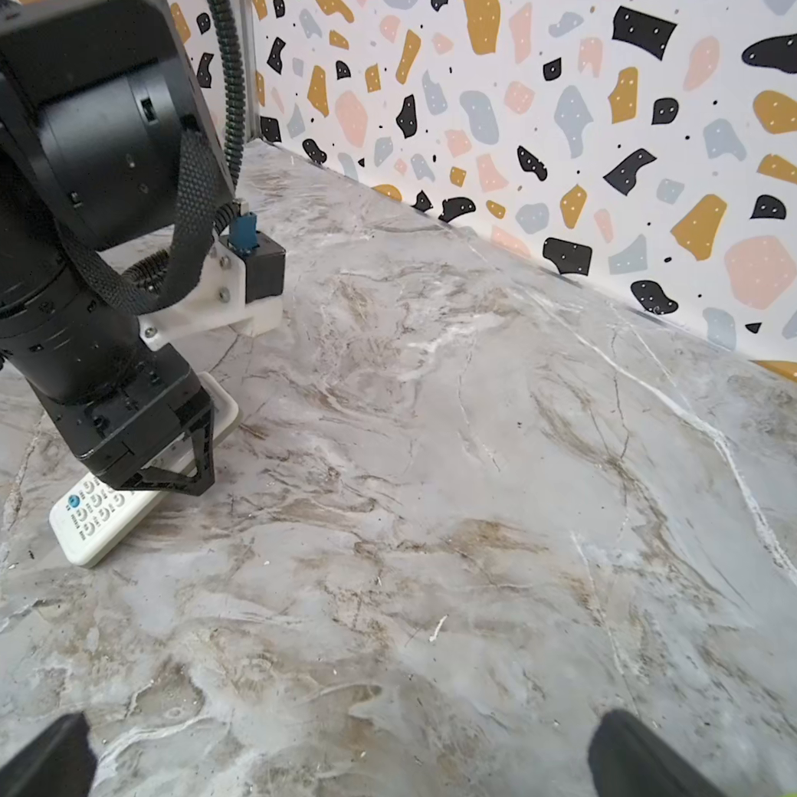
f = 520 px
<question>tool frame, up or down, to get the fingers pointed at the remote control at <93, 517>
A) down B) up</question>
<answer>A</answer>
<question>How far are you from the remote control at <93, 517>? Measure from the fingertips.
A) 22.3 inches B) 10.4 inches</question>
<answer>B</answer>
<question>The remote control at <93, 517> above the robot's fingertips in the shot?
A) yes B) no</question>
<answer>A</answer>
